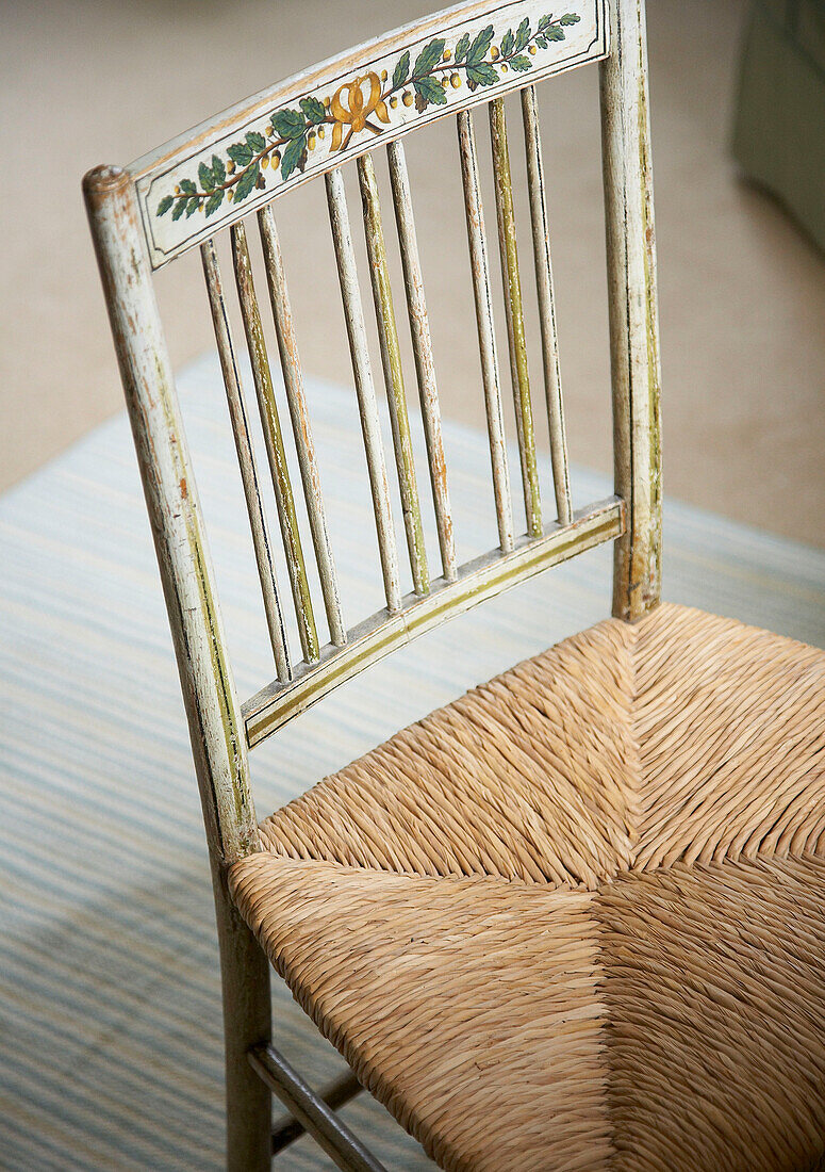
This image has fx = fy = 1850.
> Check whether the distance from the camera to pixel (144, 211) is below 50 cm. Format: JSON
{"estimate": false}
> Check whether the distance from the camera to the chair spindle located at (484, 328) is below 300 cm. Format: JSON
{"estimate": true}
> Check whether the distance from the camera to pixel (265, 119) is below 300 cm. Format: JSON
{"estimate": true}
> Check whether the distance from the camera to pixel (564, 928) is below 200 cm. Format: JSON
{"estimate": true}
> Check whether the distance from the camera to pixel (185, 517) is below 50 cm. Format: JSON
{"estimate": false}
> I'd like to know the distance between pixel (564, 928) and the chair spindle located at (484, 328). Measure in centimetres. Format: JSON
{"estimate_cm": 38.9}
